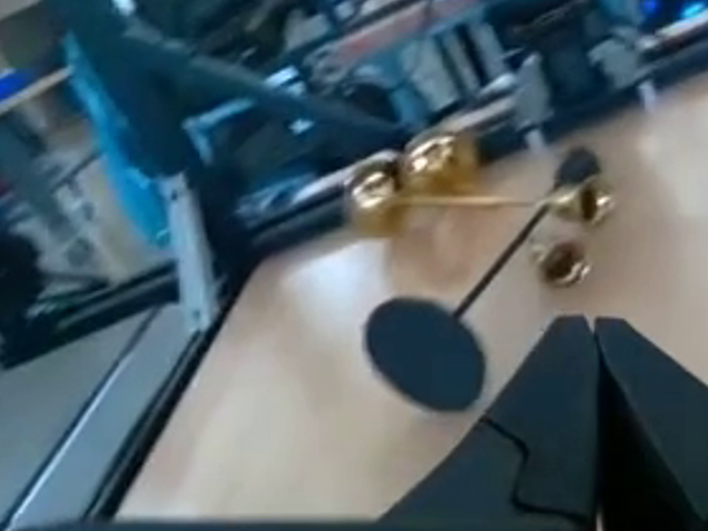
> Compare the point at (226,87) with the point at (54,314): which one is closer to the camera?
The point at (226,87).
> What's the distance from my viewpoint to the point at (587,281)?
Around 47.1 cm.
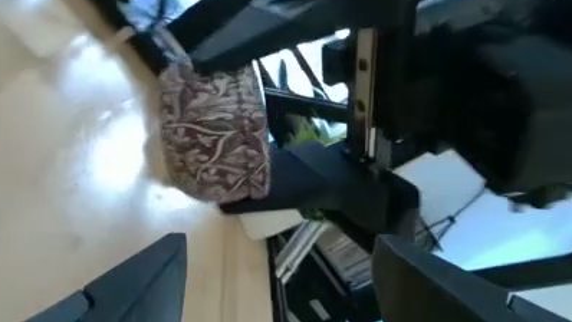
> Compare the point at (224,124) with the point at (56,166): which one is closer to the camera?
The point at (224,124).
> What's the distance from my viewpoint to the point at (203,279)?
Around 39.1 cm.
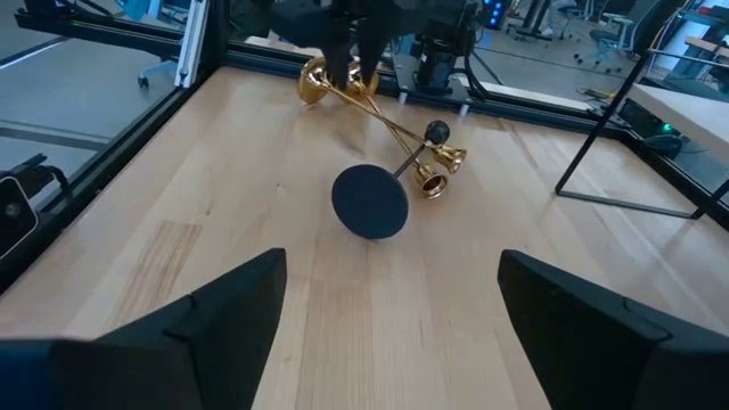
> Compare the point at (500,44) with the point at (376,136): which one is closer to the camera?
The point at (376,136).
> What's the distance from my viewpoint to the point at (160,138)?
Around 39.3 cm.
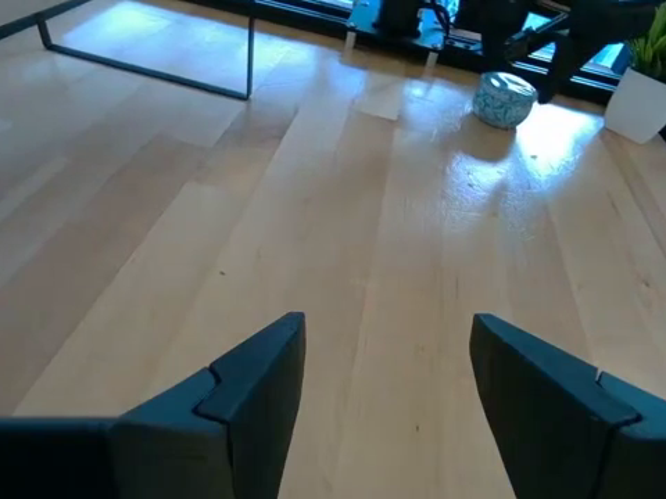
> Compare the point at (346,186) with the point at (52,366): which one is closer to the camera?
The point at (52,366).
> What's the distance from my viewpoint to the point at (465,149)?
Around 43.7 cm.
